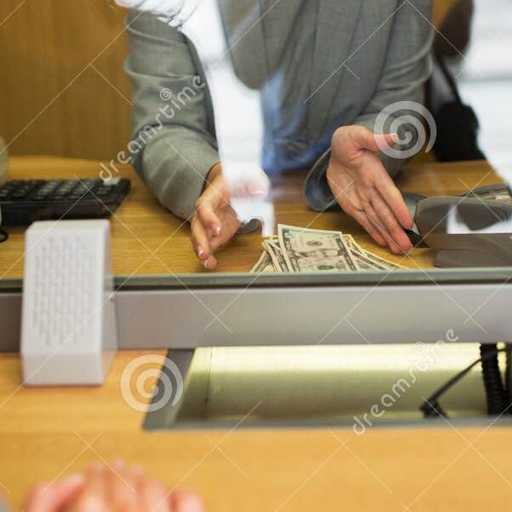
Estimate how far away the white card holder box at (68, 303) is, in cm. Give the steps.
Opposite edges: (68, 220), (68, 386)
Actual size ≈ 19.0 cm
Size in pixels = 386 - 220 = 166 px
Focal length ≈ 1060 px
Depth = focal length × actual size / size in pixels = 1060 × 19.0 / 166 = 121.3 cm
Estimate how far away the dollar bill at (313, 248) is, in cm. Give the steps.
Opposite edges: (277, 241), (356, 244)
Actual size ≈ 9.8 cm
Size in pixels = √((356 - 277)² + (244 - 241)²) = 79 px
Depth = focal length × actual size / size in pixels = 1060 × 9.8 / 79 = 131.5 cm
